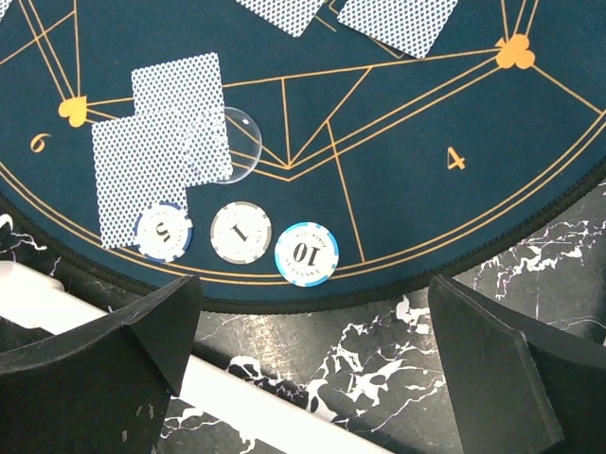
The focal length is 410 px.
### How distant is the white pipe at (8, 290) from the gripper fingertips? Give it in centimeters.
21.5

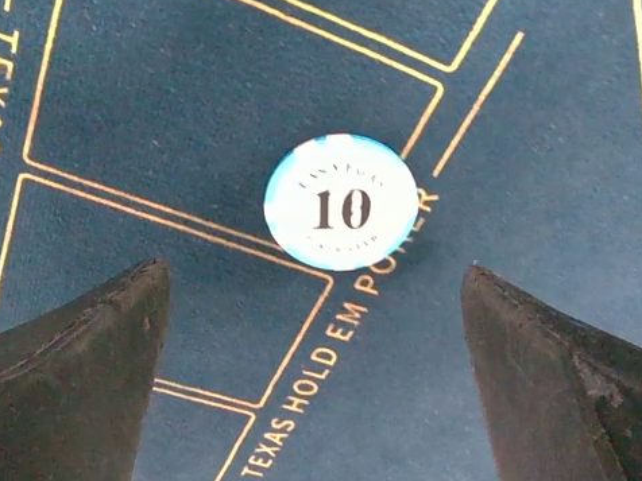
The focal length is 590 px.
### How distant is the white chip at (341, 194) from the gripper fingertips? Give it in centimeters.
2.2

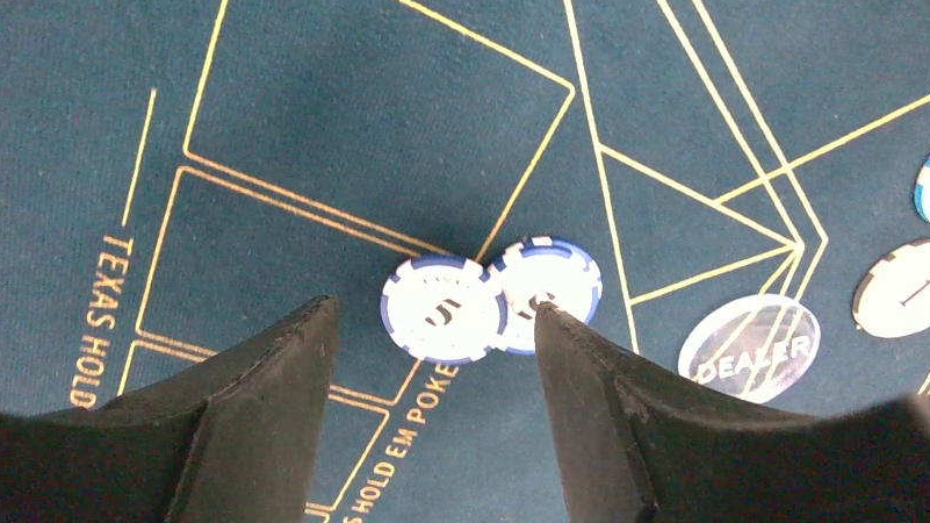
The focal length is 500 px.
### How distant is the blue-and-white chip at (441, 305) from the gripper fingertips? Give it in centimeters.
0.7

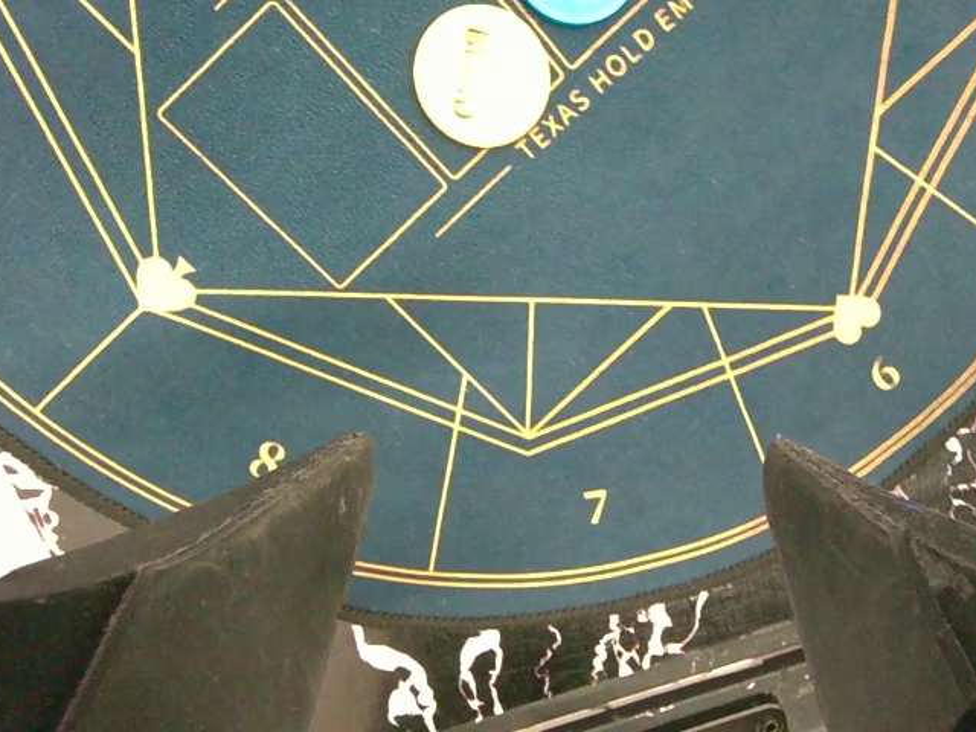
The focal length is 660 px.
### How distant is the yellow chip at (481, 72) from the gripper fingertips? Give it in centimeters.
16.7

